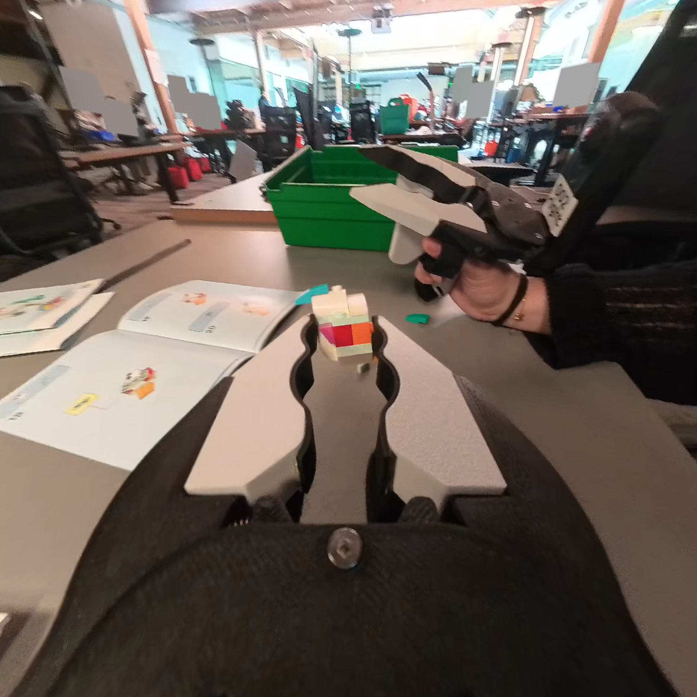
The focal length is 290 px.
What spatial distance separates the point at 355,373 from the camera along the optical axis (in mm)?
251

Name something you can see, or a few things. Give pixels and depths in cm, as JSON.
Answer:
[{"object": "grey table", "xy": [233, 260], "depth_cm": 46.3}, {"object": "green bin", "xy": [328, 203], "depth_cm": 42.9}, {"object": "open instruction booklet", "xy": [158, 362], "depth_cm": 26.0}]

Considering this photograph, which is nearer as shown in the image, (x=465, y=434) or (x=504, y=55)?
(x=465, y=434)

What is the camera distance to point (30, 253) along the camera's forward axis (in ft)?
4.809

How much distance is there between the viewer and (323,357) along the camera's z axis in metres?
0.268

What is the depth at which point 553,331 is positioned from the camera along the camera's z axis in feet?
0.828

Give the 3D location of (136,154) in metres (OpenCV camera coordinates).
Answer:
(-1.708, -1.561, 2.357)

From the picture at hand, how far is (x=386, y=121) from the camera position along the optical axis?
335.2 cm

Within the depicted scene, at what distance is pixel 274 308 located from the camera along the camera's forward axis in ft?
1.077

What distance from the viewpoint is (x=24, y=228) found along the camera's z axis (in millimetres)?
1463

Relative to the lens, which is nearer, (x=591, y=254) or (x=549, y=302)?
(x=549, y=302)

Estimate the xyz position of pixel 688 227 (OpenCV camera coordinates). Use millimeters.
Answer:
(473, -168, 406)

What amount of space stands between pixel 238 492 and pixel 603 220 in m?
0.562

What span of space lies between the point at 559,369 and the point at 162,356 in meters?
0.347

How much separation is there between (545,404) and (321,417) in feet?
0.547

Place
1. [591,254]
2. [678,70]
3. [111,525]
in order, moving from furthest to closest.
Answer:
[678,70] → [591,254] → [111,525]

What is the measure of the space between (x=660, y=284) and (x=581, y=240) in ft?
0.249

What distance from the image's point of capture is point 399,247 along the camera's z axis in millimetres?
241
